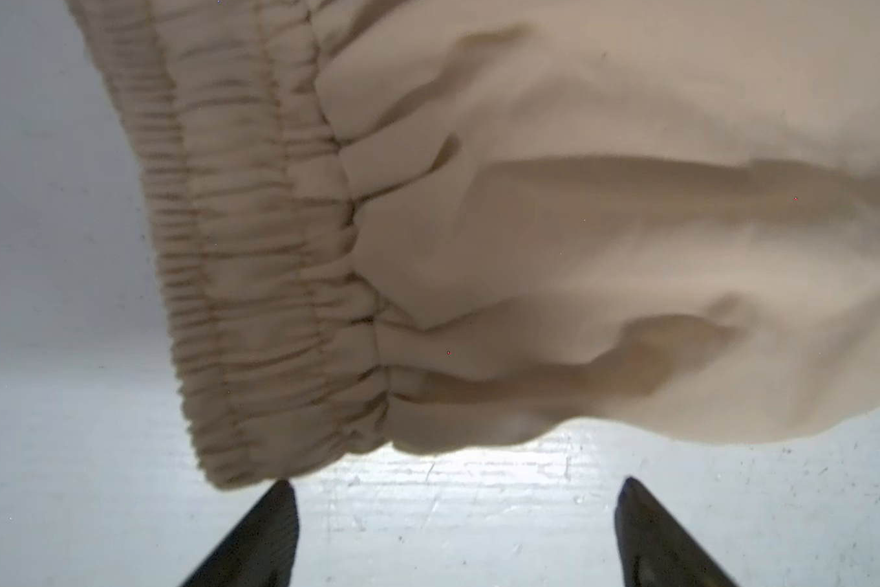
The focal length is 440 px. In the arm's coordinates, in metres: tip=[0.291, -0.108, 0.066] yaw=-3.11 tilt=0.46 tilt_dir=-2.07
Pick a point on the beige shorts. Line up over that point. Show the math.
Beige shorts: pixel (573, 141)
Spot straight below the gripper: (408, 394)
Error right in the image ≈ 0.050 m
Error up in the image ≈ 0.079 m
Image right, in the arm's axes = (cos(yaw), sin(yaw)) = (cos(-3.11), sin(-3.11)) = (-1.000, -0.032)
Image up, in the arm's axes = (-sin(yaw), cos(yaw)) = (0.032, -1.000)
Move = error right · image right + error up · image up = 0.050 · (-1.000, -0.032) + 0.079 · (0.032, -1.000) = (-0.047, -0.081) m
New position = tip + move = (0.291, -0.108) + (-0.047, -0.081) = (0.244, -0.189) m
Length of the move = √((-0.047)² + (-0.081)²) = 0.094 m
Lined up to begin with (within 0.02 m)? 0.094 ≥ 0.02, so no
